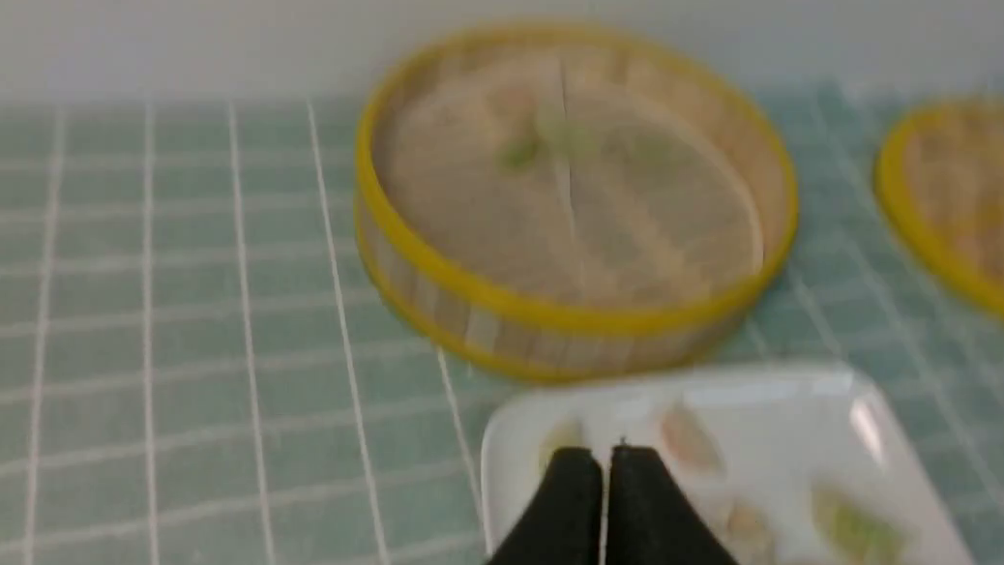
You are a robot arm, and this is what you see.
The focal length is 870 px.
Q1. How wide must the gripper open to fit around the basket at pixel x=574, y=206?
A1. It measures about 25 centimetres.

Q2. Estimate, in the real 3D scene, the distance from the basket at pixel x=574, y=206 to the plate at pixel x=798, y=426.
A2. Straight line: 18 centimetres.

Q3. Guess how far the basket at pixel x=574, y=206 is from the lens.
A3. Roughly 53 centimetres from the viewpoint.

